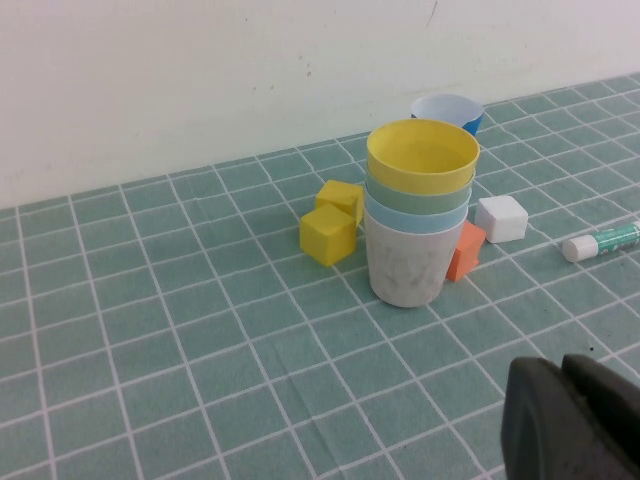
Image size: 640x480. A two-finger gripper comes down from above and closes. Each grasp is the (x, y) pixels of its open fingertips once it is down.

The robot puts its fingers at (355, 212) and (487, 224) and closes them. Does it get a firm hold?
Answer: No

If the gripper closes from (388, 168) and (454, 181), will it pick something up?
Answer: No

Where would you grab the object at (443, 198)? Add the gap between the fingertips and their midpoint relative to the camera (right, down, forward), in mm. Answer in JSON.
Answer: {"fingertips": [[356, 171], [483, 185]], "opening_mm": 90, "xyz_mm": [69, -48, 434]}

